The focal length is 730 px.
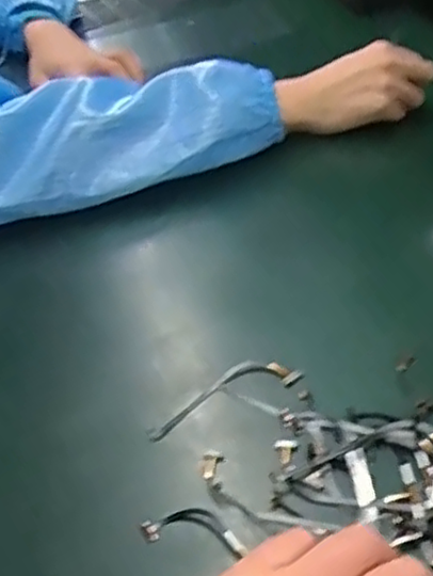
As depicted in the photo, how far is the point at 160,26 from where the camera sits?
86.8cm

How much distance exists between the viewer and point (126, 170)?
0.544 metres

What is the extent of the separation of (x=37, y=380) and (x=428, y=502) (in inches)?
9.45

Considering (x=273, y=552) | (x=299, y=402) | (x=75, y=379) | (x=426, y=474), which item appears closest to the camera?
(x=273, y=552)

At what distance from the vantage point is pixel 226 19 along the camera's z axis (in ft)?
2.934

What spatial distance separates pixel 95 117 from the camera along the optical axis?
0.553 m

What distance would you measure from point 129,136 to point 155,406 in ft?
0.755

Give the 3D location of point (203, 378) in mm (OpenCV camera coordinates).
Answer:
(-7, 51, 414)

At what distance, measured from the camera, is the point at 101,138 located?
0.552m

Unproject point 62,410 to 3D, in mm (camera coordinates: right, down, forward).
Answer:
(-89, 70, 426)

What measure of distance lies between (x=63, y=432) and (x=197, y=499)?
9.6 centimetres

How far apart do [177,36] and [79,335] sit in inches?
20.19

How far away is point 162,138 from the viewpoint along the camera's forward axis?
1.797ft

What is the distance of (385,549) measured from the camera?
0.874 ft

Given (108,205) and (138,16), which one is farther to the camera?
(138,16)

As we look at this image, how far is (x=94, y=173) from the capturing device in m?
0.544

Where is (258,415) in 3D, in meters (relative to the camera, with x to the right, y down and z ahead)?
(0.023, 0.069, 0.394)

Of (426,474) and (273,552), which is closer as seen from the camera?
(273,552)

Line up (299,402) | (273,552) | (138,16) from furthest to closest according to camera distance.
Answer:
(138,16)
(299,402)
(273,552)

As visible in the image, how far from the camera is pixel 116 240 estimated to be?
21.44 inches

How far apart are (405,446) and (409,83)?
0.334 meters
